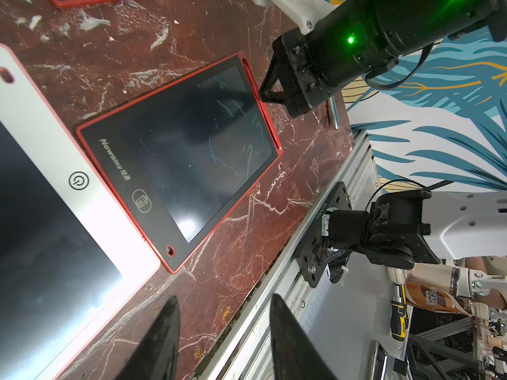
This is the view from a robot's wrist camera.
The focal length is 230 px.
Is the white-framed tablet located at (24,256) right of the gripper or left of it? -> Left
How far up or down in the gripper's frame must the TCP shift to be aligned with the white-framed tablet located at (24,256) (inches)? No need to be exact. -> Down by 1 in
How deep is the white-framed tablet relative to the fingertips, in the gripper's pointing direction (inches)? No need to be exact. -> 2 in
